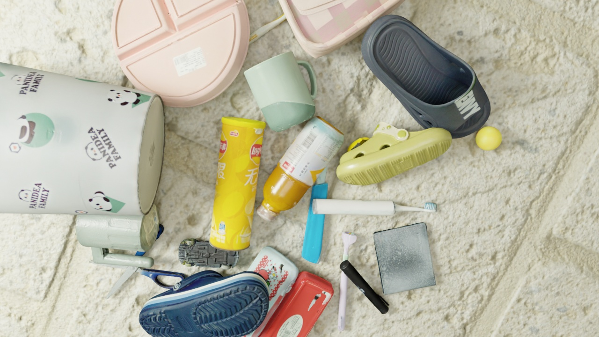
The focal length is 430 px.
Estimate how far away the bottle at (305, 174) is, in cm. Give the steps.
Edges: (330, 124), (262, 218)
Actual size across the line of sight ~ 19.2 cm
Apparent size = sqrt((330 - 262)**2 + (218 - 124)**2) = 116 px
Depth = focal length * actual size / apparent size = 430 * 19.2 / 116 = 71.2 cm
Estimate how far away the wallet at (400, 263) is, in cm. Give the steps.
Edges: (399, 227), (410, 289)
Actual size across the line of sight ~ 11.3 cm
Apparent size = sqrt((410 - 399)**2 + (289 - 227)**2) = 63 px
Depth = focal length * actual size / apparent size = 430 * 11.3 / 63 = 77.1 cm
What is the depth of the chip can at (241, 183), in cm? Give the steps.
Edges: (243, 118), (228, 250)
Actual size across the line of sight ~ 21.9 cm
Apparent size = sqrt((243 - 228)**2 + (250 - 118)**2) = 133 px
Depth = focal length * actual size / apparent size = 430 * 21.9 / 133 = 70.8 cm
